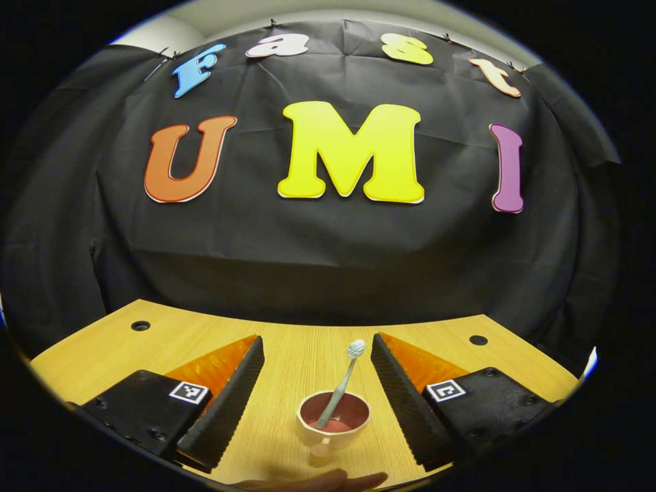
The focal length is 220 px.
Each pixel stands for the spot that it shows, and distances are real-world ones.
From pixel (409, 316), how far is pixel (462, 161)? 19.0 inches
Checking: how far is pixel (460, 194) from pixel (439, 210)? 3.3 inches
Can you measure pixel (316, 159) to pixel (470, 311)? 25.3 inches
Along the viewing direction, how far away is pixel (316, 159)? 18.1 inches
